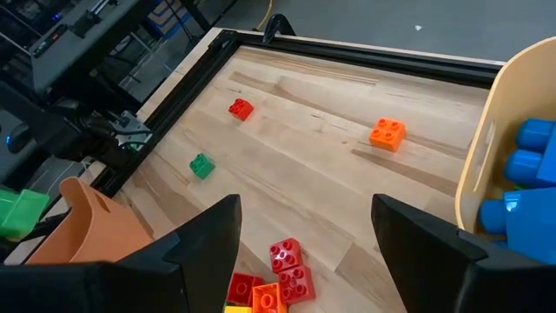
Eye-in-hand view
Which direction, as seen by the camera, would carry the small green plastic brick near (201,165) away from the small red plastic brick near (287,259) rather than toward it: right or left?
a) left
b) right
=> a)
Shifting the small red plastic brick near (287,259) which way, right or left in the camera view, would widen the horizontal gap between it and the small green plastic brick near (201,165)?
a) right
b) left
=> a)
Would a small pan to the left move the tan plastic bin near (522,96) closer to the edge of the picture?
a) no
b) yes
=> b)
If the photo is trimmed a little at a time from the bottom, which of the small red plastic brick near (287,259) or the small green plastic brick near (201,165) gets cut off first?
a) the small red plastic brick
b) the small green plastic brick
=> a)
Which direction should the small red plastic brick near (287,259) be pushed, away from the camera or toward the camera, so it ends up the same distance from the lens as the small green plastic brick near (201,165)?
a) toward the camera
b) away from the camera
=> b)
